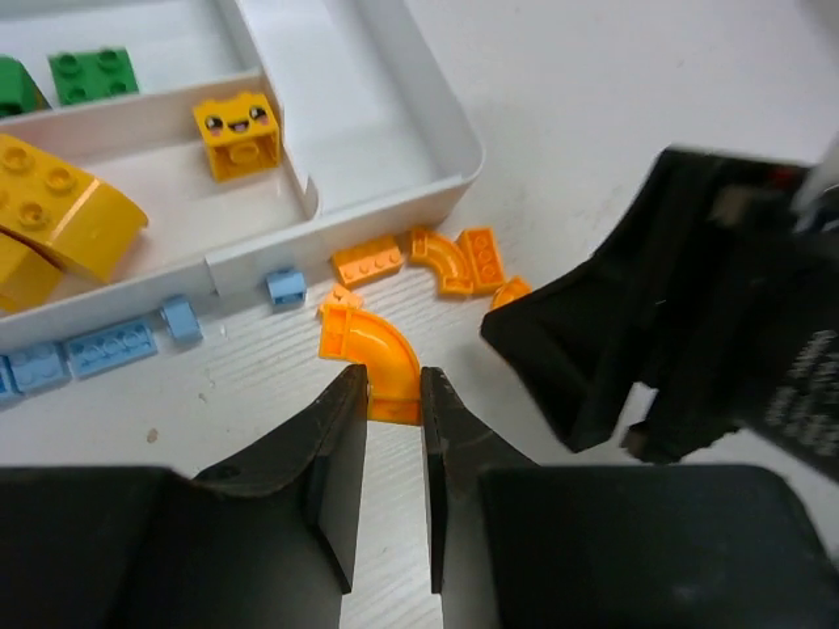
Hit the yellow face brick at (x=240, y=130) from its left side, as seen in the image: would it move toward the picture's middle?
Answer:
Yes
Viewing this image upside down (turned, not mirrored), which side of the green two-by-two brick at (x=85, y=77) is the orange curved lego at (x=433, y=249) on, left or right?
Answer:
Left
Which side of the orange curved lego at (x=433, y=249) is the green two-by-two brick at (x=85, y=77) not on, left or right?
Answer:
Right
